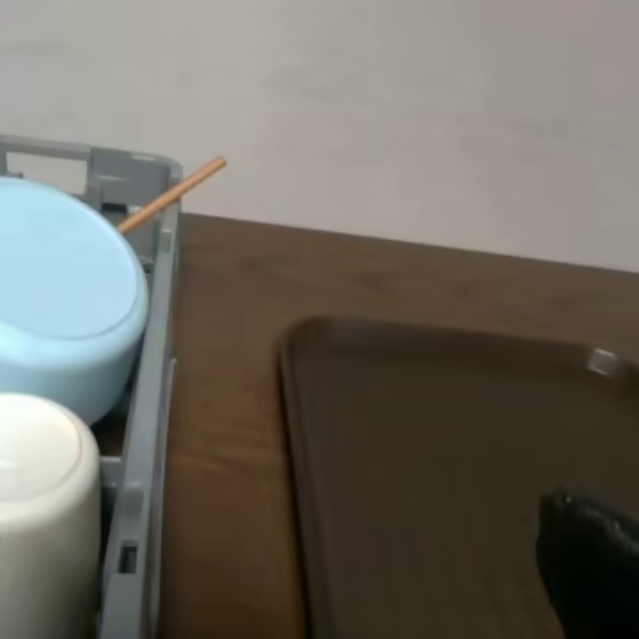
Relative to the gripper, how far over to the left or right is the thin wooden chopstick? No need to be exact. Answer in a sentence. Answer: The lateral shift required before the jaws line up with the thin wooden chopstick is 7 cm left.
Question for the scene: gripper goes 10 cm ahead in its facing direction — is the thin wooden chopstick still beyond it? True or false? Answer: true
